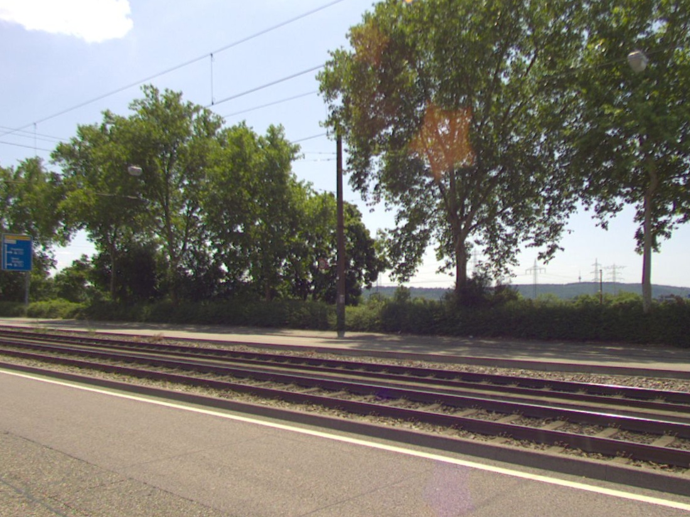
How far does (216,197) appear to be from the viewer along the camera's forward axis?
42090 millimetres

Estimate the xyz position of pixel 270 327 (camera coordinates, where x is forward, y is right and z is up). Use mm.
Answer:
(37759, -4435, -4056)

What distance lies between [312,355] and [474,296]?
1392cm

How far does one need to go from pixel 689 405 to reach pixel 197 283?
39398mm

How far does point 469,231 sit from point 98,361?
754 inches

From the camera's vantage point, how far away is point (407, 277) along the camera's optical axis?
33.5 metres

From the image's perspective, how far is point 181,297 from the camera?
45238mm

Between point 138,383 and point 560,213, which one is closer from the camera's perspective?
point 138,383

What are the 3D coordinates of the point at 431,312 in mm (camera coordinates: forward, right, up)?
(30503, 4281, -2559)

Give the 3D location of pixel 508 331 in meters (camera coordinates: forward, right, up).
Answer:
(27.32, 7.26, -3.16)

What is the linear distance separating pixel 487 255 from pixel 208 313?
750 inches

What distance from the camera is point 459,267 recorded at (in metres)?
31.0

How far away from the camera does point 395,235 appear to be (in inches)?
1349

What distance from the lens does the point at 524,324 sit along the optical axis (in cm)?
2685

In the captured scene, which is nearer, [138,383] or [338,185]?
[138,383]

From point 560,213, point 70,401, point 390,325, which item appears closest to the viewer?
point 70,401

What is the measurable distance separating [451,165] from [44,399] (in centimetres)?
2508

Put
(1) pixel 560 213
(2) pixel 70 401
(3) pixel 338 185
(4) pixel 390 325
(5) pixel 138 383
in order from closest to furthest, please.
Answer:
(2) pixel 70 401
(5) pixel 138 383
(1) pixel 560 213
(4) pixel 390 325
(3) pixel 338 185

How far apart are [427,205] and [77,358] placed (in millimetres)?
18328

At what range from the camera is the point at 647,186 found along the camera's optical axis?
2532 cm

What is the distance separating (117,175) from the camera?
4467 cm

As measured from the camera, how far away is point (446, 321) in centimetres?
2956

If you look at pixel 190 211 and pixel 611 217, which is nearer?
pixel 611 217
